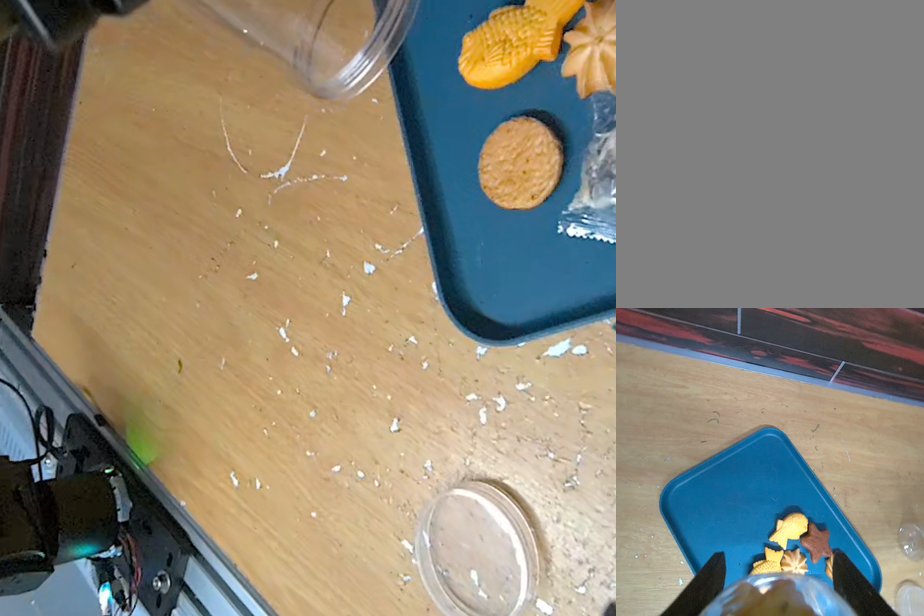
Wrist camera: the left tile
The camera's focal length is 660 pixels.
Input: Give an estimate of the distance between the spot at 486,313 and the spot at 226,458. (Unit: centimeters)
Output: Approximately 23.1cm.
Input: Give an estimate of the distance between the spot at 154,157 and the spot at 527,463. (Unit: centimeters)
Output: Approximately 37.9cm.
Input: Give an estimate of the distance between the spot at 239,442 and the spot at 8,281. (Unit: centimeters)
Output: Approximately 43.2cm.
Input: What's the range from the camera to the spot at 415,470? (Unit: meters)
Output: Roughly 0.367m.
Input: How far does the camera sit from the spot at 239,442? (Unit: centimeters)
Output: It's roughly 47.3cm from the lens.
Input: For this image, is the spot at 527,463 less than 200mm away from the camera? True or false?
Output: false
